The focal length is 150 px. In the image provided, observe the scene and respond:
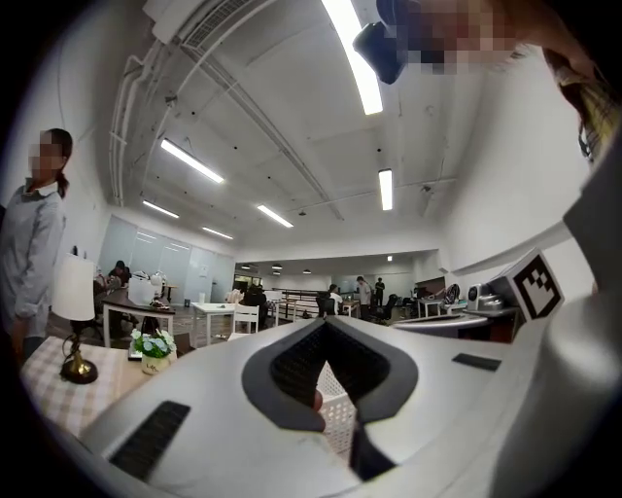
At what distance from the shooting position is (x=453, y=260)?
2.665m

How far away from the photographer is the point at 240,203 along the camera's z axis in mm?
4180

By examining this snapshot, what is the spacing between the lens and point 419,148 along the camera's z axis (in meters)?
1.907

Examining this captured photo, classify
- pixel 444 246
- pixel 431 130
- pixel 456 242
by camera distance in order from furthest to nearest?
pixel 444 246, pixel 456 242, pixel 431 130

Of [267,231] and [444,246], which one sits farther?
[267,231]

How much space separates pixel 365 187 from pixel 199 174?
4028mm

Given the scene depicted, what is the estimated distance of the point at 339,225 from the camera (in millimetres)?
4570

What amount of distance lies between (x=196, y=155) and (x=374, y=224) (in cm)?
476.3

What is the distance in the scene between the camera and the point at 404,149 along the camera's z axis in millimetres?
1997

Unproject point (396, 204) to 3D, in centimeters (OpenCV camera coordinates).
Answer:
(190.1, -101.0, 349.9)

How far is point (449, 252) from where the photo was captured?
9.294 ft

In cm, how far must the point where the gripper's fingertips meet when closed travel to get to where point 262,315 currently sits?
390.7

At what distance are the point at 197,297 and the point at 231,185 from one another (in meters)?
4.121

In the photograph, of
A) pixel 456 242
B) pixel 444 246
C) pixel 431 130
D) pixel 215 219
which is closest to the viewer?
pixel 431 130

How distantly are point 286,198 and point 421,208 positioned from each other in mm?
3719

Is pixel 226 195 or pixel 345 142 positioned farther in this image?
pixel 226 195

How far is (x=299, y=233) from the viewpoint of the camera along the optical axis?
5061mm

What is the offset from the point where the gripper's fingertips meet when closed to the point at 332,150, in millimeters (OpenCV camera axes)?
(170, -1649, 2141)

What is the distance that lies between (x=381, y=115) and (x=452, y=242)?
2.951 m

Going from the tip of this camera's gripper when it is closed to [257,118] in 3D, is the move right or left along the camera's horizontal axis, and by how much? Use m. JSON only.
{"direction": "left", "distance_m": 0.929}

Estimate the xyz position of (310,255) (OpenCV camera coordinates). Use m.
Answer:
(-0.377, 0.371, 4.682)

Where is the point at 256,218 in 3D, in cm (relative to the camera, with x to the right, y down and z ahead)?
(-244.9, -94.4, 510.8)

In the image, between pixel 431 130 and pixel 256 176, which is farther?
pixel 256 176

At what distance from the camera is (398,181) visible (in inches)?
108.98

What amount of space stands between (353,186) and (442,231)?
8.406ft

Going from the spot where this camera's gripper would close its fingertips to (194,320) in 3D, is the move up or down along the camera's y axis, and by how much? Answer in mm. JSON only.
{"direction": "down", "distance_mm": 1112}

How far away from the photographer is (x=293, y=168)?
2.866 metres
